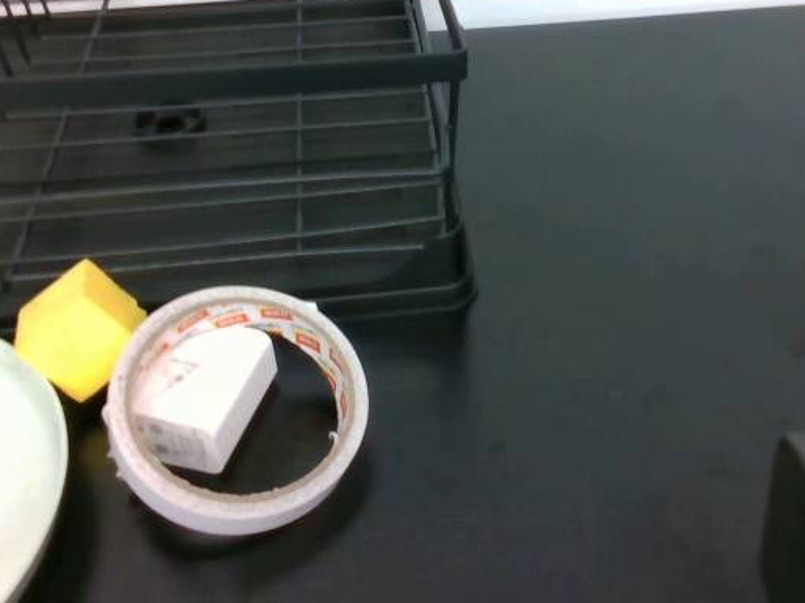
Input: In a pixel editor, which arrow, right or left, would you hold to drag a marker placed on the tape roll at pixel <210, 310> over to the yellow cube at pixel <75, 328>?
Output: left
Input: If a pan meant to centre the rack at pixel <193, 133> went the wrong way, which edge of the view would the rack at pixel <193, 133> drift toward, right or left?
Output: left
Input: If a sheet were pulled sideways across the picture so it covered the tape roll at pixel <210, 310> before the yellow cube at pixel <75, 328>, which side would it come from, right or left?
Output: right
